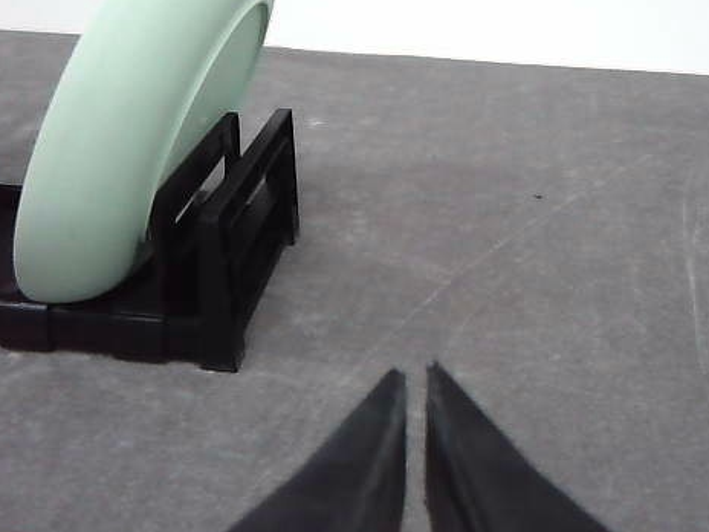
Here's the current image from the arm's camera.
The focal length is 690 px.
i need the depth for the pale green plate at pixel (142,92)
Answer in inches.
It's roughly 8.9 in from the lens.
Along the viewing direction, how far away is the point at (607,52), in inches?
Approximately 25.7 in.
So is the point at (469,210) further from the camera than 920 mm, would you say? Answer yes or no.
No.
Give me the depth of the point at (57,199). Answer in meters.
Roughly 0.233 m from the viewpoint.
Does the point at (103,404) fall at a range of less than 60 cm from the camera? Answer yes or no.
Yes.
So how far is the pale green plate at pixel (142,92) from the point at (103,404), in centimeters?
It's about 13.5 cm.
